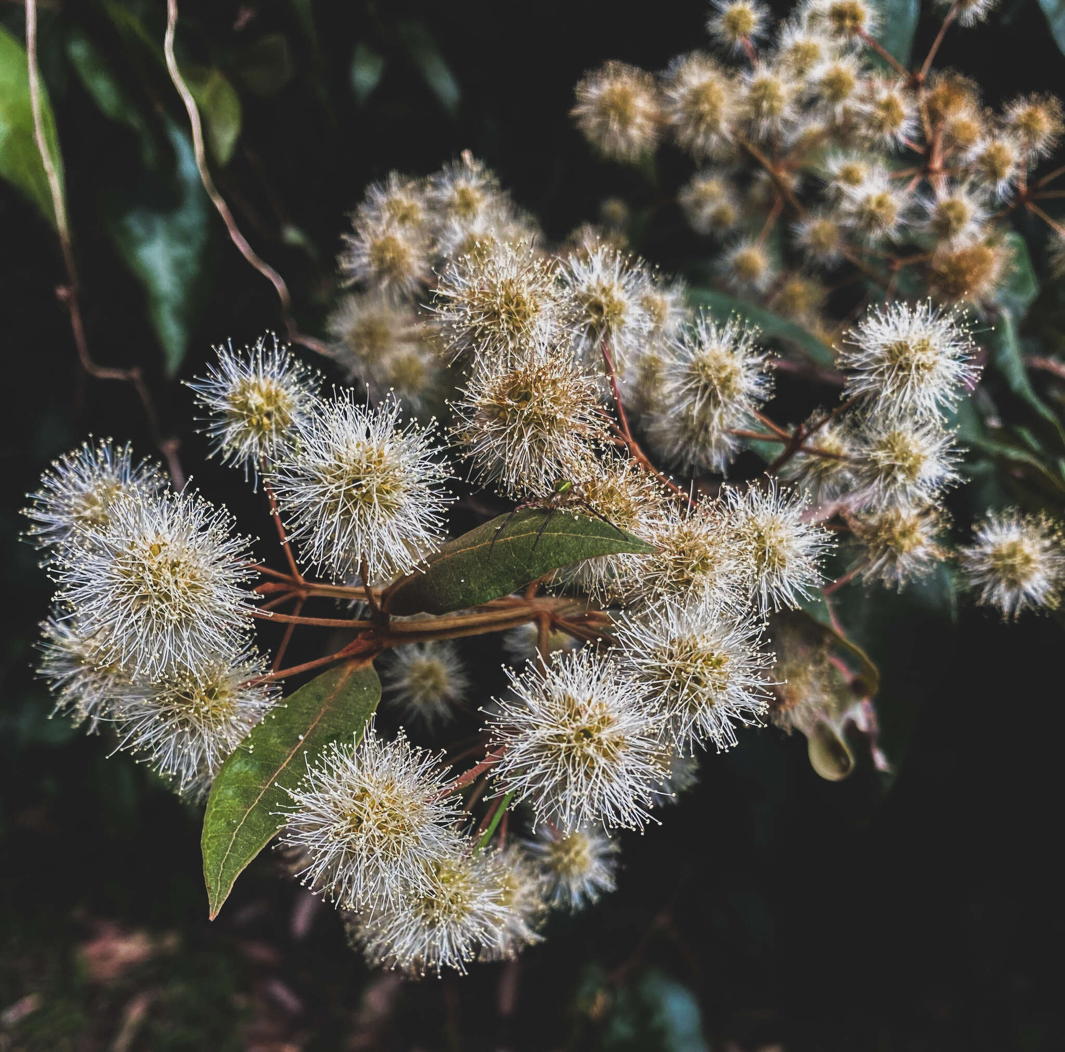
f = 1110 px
Would you say the green leaf @ 507,560 lies more than 30 cm from where the camera is? Reply YES or NO.
Answer:
NO
In this picture, how far from the camera is the white pom-pom flower @ 161,584?
Answer:
I'd say 10.9 cm.
How far does the camera sit from the spot at 240,610?
Answer:
Its depth is about 10.8 cm.
Is it the case that the spot at 238,400 lies farther from the camera than the spot at 146,264? Reply YES or NO.
Answer:
NO
The white pom-pom flower @ 161,584 from the green leaf @ 507,560, distance?
Answer:
Around 3.4 cm.
How far away from the viewer does the spot at 194,631 sit?
Answer:
It's roughly 11.0 cm from the lens.
I'm wondering how far the spot at 240,610 is from the spot at 238,400.
Answer:
2.6 cm or so.
